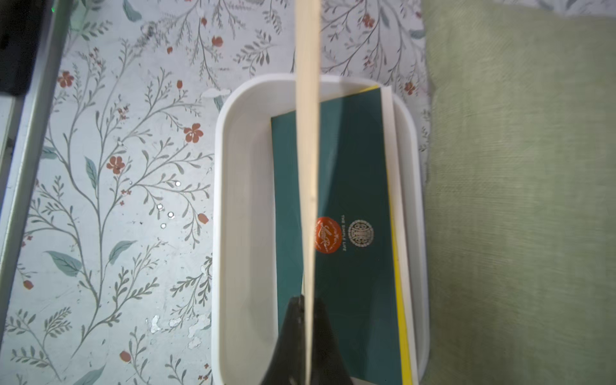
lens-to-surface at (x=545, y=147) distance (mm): 146
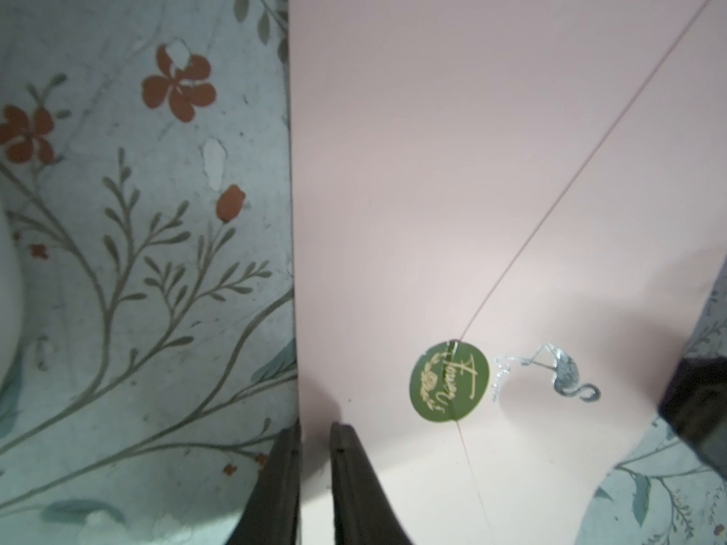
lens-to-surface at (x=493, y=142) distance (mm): 90
